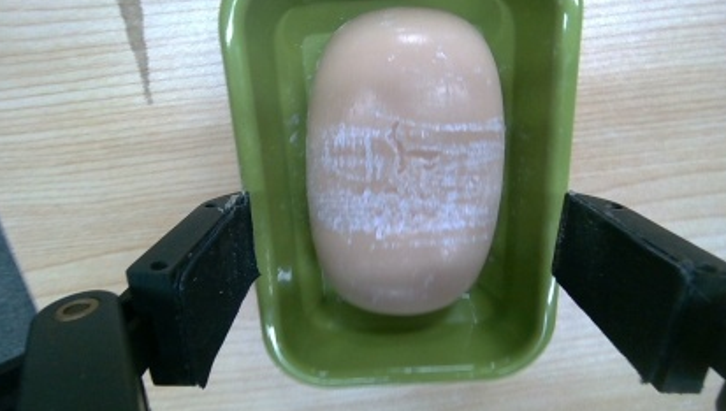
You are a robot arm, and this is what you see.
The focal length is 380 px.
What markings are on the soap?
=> Whitish streaks and small cracks.
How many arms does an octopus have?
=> Eight arms.
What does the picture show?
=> A beige bar of soap sits in a green dish on a wooden surface, between two black gripper fingers.
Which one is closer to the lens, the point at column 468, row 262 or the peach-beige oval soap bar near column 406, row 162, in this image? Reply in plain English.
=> The peach-beige oval soap bar near column 406, row 162, it seems.
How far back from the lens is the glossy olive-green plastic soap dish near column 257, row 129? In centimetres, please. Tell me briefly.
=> Close to 10.5 centimeters.
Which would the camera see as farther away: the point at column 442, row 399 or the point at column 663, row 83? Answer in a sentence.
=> The point at column 442, row 399 is further away.
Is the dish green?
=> Yes, it's green.
